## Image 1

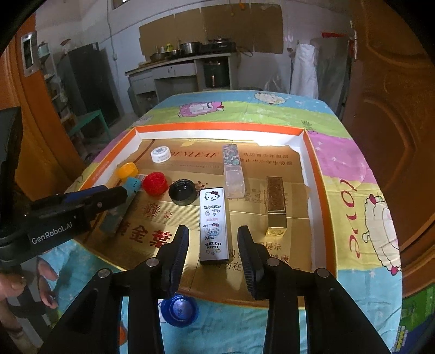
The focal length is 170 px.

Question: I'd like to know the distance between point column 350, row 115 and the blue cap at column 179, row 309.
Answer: about 107.6 cm

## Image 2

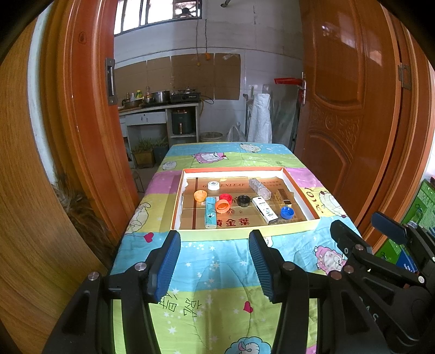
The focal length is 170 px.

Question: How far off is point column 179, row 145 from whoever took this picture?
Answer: about 74.5 cm

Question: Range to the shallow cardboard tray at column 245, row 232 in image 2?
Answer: about 29.1 cm

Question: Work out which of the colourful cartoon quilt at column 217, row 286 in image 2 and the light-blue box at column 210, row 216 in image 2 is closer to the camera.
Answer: the colourful cartoon quilt

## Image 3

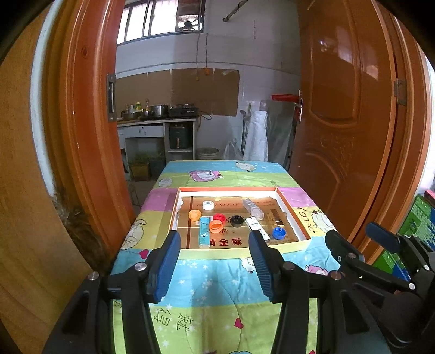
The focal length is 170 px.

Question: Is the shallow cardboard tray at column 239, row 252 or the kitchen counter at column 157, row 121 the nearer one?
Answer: the shallow cardboard tray

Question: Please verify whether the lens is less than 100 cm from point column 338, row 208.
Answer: yep

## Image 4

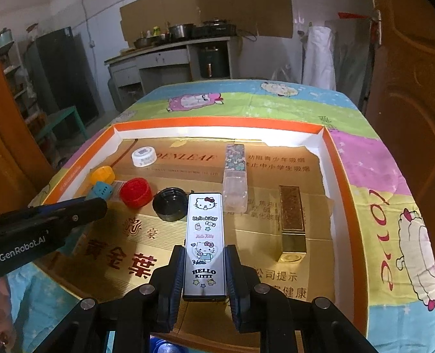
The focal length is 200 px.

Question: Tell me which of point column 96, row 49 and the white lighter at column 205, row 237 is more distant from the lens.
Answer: point column 96, row 49

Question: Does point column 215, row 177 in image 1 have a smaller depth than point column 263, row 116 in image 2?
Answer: yep

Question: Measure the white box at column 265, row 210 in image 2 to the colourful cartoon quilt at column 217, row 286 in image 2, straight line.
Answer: about 19.2 cm

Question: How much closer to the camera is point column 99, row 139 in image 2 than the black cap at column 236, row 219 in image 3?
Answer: 15.4 cm

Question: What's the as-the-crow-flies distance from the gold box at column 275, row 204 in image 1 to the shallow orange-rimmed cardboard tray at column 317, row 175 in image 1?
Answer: about 6.4 cm

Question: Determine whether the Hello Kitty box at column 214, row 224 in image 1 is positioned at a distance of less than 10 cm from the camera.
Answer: nope

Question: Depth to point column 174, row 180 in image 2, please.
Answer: about 47.7 cm

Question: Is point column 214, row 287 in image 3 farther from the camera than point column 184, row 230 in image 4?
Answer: yep

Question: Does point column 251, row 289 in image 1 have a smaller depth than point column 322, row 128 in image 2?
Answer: yep

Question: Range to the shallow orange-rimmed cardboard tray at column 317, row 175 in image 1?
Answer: about 16.0 cm

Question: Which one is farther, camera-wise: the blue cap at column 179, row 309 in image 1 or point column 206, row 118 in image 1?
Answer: point column 206, row 118 in image 1

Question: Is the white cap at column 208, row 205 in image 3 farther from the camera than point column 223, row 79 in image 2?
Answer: nope

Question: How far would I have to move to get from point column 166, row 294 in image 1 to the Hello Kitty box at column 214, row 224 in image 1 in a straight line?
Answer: about 8.9 cm

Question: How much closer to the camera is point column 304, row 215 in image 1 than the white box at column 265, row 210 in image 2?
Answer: 19.4 cm

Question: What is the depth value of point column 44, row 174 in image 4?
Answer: about 24.3 cm

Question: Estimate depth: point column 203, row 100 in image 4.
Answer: about 38.8 cm

